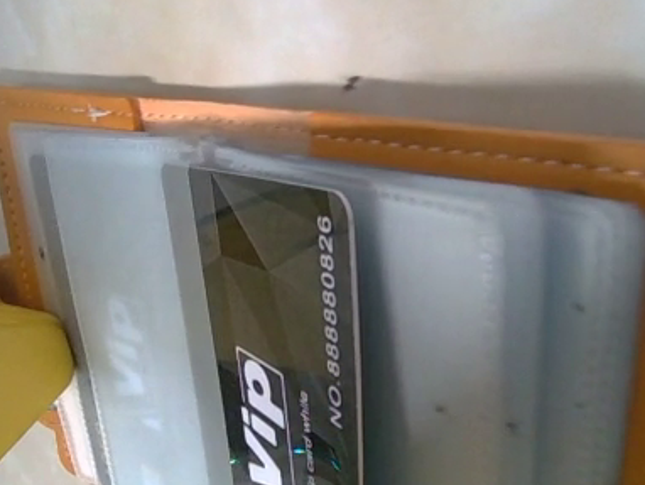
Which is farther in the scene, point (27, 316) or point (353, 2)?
point (27, 316)

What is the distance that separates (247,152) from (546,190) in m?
0.045

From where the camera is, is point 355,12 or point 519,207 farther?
point 355,12

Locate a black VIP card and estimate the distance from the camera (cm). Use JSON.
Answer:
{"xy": [279, 377], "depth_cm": 9.7}

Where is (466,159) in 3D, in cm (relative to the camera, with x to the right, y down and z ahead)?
(1.8, -1.0, 8.1)

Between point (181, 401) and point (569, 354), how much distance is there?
0.078m

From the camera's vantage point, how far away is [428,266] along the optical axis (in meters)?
0.076

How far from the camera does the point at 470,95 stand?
8.4 centimetres

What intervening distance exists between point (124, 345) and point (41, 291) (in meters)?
0.037

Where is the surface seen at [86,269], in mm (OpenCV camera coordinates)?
(-49, 6, 142)

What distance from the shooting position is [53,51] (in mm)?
143

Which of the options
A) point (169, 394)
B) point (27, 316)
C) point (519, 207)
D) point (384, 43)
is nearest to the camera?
point (519, 207)

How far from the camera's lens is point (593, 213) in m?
0.069

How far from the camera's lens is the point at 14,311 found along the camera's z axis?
0.517 feet

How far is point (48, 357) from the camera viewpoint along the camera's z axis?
5.99 inches

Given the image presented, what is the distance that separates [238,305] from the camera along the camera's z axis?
4.04 inches

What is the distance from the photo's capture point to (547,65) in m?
0.077
